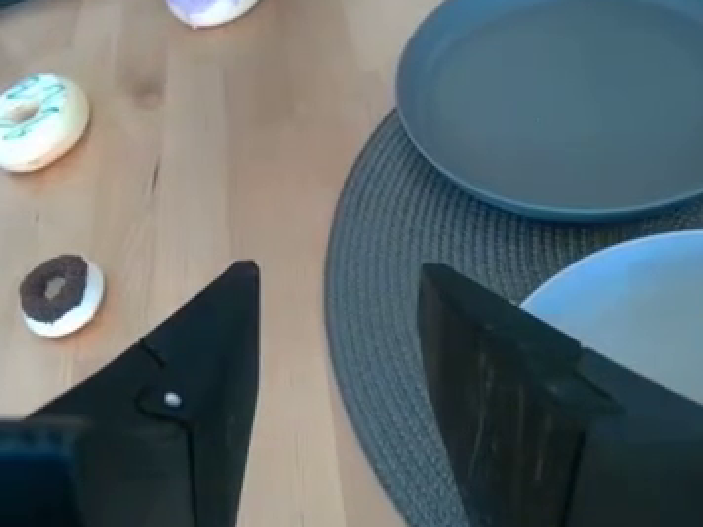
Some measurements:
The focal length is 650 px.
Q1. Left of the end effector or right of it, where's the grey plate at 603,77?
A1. right

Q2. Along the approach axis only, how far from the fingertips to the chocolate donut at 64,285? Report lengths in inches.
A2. approx. 9.3 inches

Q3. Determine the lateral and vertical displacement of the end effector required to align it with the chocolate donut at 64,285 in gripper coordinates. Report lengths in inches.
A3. left: 5.4 inches, down: 4.7 inches

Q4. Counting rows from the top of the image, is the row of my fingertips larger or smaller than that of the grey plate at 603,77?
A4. larger

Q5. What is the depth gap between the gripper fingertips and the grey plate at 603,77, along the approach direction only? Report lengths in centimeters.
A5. approx. 26.2 centimeters

